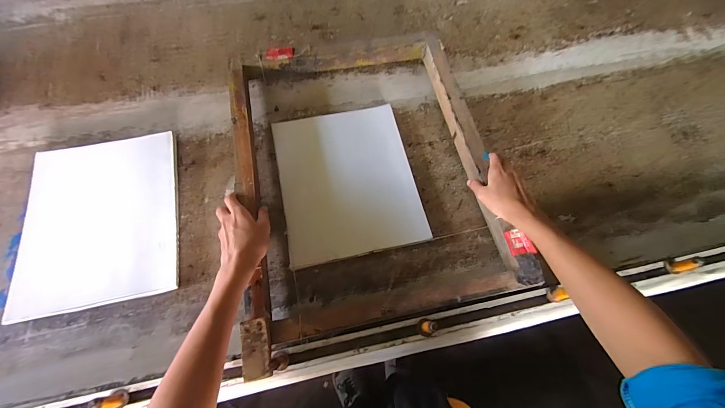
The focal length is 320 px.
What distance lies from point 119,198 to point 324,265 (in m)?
0.34

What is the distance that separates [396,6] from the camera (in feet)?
2.42

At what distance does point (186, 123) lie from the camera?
0.58 m

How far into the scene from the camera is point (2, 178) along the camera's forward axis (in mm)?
534

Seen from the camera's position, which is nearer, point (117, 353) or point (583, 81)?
point (117, 353)

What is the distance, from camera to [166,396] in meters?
0.31

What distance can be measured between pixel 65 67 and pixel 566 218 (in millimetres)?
970

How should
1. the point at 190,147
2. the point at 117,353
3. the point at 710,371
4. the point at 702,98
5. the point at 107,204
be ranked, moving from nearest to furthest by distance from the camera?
the point at 710,371, the point at 117,353, the point at 107,204, the point at 190,147, the point at 702,98

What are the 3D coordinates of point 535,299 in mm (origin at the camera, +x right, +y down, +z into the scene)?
(243, 134, 454)

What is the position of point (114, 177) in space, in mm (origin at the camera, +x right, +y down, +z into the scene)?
(-399, -42, 520)

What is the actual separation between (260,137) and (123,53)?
1.164 feet

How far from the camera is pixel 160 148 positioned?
0.54 m

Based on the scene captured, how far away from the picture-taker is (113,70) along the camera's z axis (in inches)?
24.81

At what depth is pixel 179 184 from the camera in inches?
21.12

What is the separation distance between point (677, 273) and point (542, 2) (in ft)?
2.12

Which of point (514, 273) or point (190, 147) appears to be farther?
point (190, 147)

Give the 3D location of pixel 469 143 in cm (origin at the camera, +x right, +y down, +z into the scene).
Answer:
(17.7, -10.0, 53.5)

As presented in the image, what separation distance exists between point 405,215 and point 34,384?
54.9 centimetres

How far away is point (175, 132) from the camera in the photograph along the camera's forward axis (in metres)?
0.57

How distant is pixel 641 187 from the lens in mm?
560

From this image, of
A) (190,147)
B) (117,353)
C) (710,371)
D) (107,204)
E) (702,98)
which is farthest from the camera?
(702,98)

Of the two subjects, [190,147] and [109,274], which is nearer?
[109,274]

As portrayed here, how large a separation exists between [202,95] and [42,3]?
1.495ft
